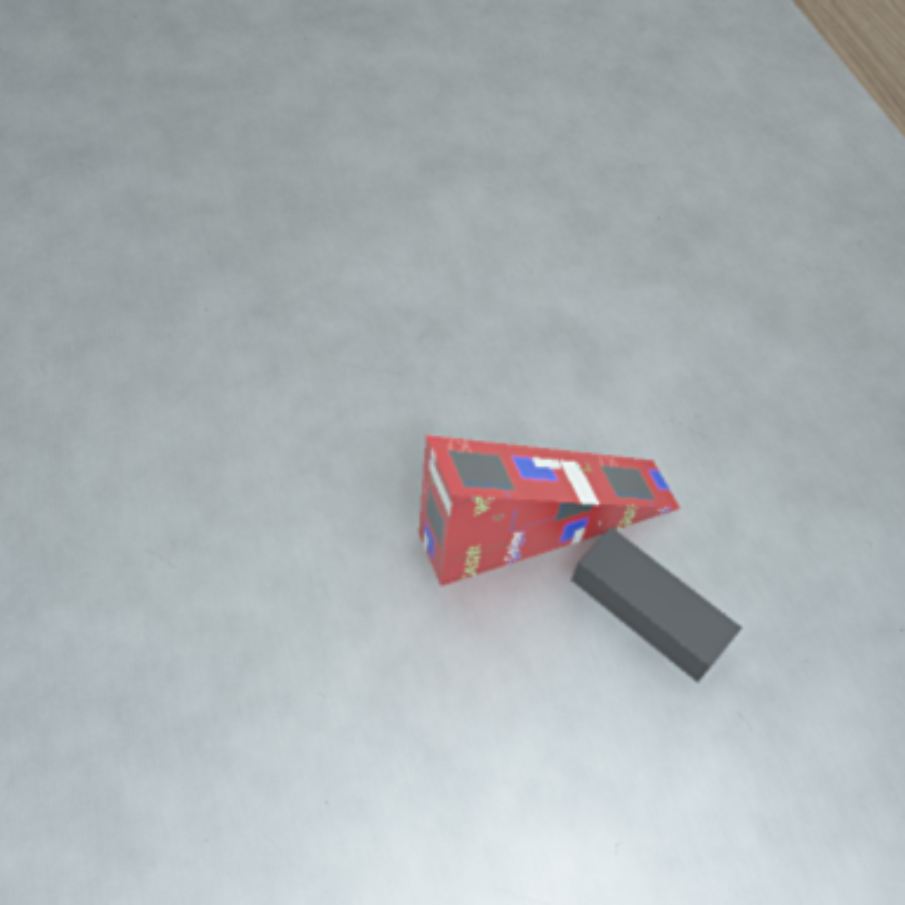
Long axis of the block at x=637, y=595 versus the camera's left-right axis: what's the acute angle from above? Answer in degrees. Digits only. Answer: 42
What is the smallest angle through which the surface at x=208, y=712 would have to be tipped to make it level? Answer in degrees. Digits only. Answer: 0
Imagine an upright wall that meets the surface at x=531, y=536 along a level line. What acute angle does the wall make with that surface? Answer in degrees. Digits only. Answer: 0
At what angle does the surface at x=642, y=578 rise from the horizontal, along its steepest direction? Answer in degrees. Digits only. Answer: 0
